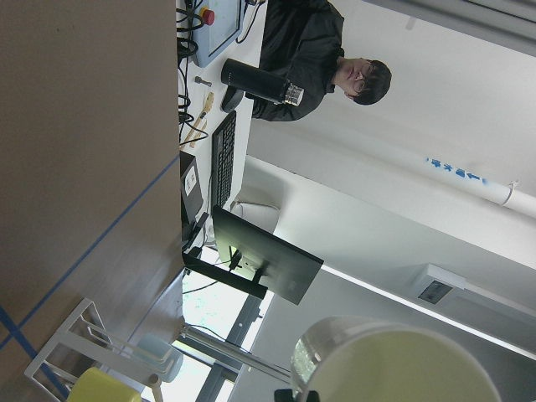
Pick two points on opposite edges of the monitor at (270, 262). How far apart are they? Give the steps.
True span ≈ 31.0 cm
Opposite edges: (214, 233), (310, 282)
Span in pixels = √((310 − 214)² + (282 − 233)²) = 108 px
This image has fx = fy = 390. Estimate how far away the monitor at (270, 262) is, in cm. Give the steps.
Depth = focal length × true span / span in pixels = 390 × 31.0 / 108 = 111.9 cm
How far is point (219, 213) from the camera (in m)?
1.020
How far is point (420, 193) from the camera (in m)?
2.391
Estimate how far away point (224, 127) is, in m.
1.213
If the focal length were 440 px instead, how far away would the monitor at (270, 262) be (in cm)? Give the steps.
Depth = focal length × true span / span in pixels = 440 × 31.0 / 108 = 126.3 cm
